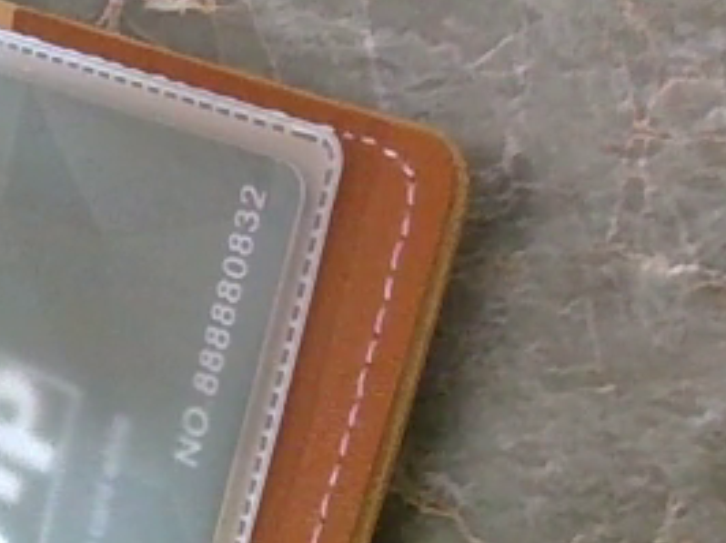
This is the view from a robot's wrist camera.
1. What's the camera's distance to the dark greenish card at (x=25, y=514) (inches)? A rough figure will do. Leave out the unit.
4
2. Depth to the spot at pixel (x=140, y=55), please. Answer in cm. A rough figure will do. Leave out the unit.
11
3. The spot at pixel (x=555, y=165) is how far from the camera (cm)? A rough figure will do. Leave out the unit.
10
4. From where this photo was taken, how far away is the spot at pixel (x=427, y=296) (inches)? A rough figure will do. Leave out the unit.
4
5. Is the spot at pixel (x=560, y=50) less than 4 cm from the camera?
no
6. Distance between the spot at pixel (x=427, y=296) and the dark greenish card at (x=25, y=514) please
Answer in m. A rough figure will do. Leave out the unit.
0.05
